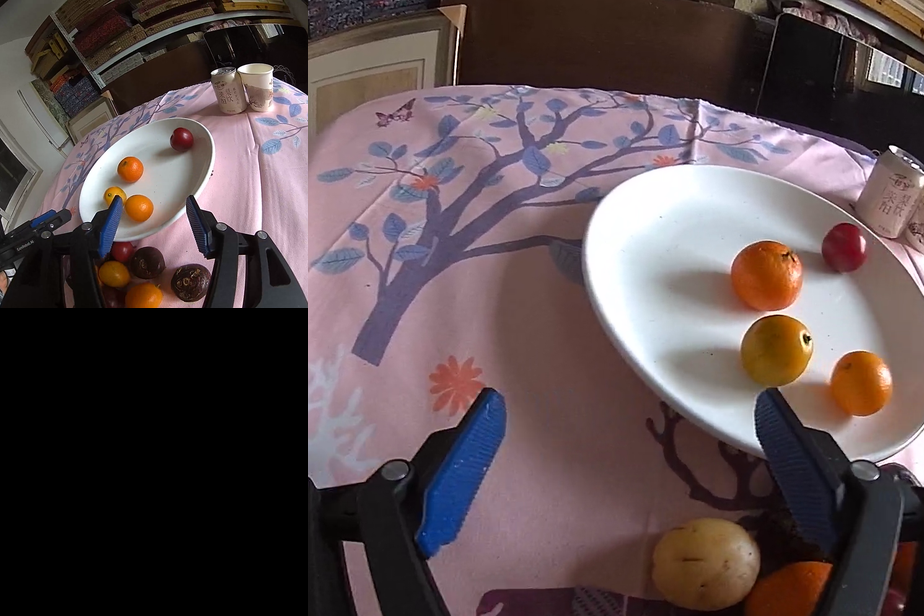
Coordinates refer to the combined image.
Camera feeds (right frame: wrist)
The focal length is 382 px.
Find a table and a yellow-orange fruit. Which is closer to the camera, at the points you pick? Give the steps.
Table: at (523, 322), depth ~ 20.6 cm
Yellow-orange fruit: at (775, 351), depth ~ 17.8 cm
Depths: 17.8 < 20.6
Closer to the camera: yellow-orange fruit
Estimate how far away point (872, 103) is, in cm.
89.3
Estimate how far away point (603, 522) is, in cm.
14.3
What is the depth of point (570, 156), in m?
0.343
